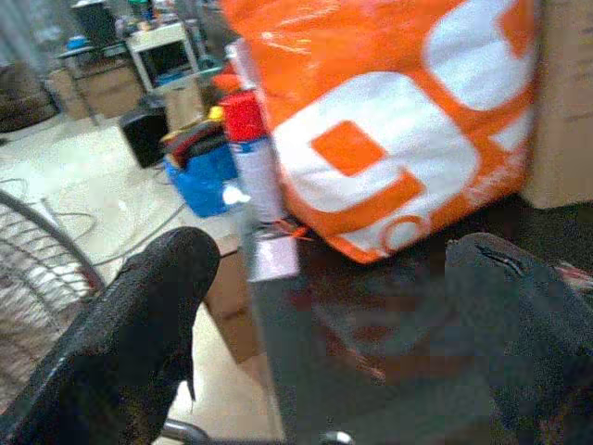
Q: What's the range from the camera to the spot at pixel column 249, row 180? Reply in plain English.
A: As far as I can tell, the spot at pixel column 249, row 180 is 53.4 cm from the camera.
Q: Identify whichever of the spot at pixel column 404, row 131 and the red-capped can at pixel column 254, row 157 lies farther from the camera. Reply in plain English.
A: Comparing the red-capped can at pixel column 254, row 157 and the spot at pixel column 404, row 131, the more distant object is the red-capped can at pixel column 254, row 157.
Q: How far does the red-capped can at pixel column 254, row 157 sit from the spot at pixel column 359, row 409? Reply in plain English.
A: The real-world distance between the spot at pixel column 359, row 409 and the red-capped can at pixel column 254, row 157 is approximately 32.5 cm.
Q: So which is further, the spot at pixel column 373, row 357 or the spot at pixel column 542, row 414? Reply in plain English.
A: Between the spot at pixel column 373, row 357 and the spot at pixel column 542, row 414, the object deeper in the scene is the spot at pixel column 373, row 357.
Q: Is the spot at pixel column 359, row 409 farther from the camera than the spot at pixel column 115, row 399, or is it the other way around? Reply in plain English.
A: Of the spot at pixel column 359, row 409 and the spot at pixel column 115, row 399, the one with the larger depth is the spot at pixel column 359, row 409.
Q: Tell me how far into the scene the spot at pixel column 447, row 92 sits, measured from the camera. Reply in plain English.
A: The distance between the camera and the spot at pixel column 447, row 92 comes out to 36.9 cm.
Q: Measure the spot at pixel column 115, row 399 to the spot at pixel column 404, row 131, straight line. Reply in plain English.
A: The Euclidean distance from the spot at pixel column 115, row 399 to the spot at pixel column 404, row 131 measures 37.0 cm.
